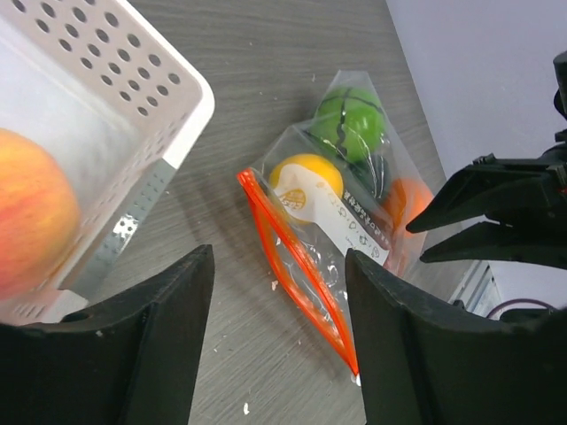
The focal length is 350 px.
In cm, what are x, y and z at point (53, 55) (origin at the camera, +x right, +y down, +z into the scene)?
(-15.4, -10.6, 22.9)

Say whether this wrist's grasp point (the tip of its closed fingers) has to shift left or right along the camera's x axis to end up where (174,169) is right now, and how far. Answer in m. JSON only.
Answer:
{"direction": "left", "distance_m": 0.058}

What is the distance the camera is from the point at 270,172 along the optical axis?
314 mm

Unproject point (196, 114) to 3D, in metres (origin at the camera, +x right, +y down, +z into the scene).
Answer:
(-0.052, -0.059, 0.207)

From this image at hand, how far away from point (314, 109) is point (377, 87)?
0.20 m

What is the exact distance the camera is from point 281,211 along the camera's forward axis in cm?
27.0

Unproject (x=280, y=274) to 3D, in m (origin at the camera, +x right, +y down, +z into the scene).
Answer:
(-0.003, 0.055, 0.317)

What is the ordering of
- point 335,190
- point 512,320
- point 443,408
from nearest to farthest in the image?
point 443,408, point 335,190, point 512,320

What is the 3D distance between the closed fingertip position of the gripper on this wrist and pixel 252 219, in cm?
18.3

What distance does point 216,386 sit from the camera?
0.27m

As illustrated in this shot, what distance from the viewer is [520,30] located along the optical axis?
60.1cm

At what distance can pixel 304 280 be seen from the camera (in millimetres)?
333

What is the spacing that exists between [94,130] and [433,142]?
622 mm

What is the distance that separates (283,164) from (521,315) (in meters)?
0.39

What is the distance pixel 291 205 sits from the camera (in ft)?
0.96

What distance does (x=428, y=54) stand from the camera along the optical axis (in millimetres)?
700

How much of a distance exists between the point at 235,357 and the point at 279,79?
29.9 cm

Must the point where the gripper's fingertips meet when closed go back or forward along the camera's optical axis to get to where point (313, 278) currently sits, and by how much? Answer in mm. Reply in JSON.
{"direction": "forward", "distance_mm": 117}

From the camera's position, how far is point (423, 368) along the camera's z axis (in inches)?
2.59

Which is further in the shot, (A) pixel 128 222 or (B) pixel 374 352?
(A) pixel 128 222

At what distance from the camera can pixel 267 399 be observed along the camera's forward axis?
0.30 meters

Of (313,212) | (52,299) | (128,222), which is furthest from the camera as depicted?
(313,212)

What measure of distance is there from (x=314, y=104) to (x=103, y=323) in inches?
16.16

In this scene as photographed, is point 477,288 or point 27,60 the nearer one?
point 27,60

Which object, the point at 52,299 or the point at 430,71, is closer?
the point at 52,299

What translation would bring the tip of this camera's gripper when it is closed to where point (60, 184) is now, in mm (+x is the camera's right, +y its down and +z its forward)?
(-104, -31, 15)

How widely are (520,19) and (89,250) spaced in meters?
0.75
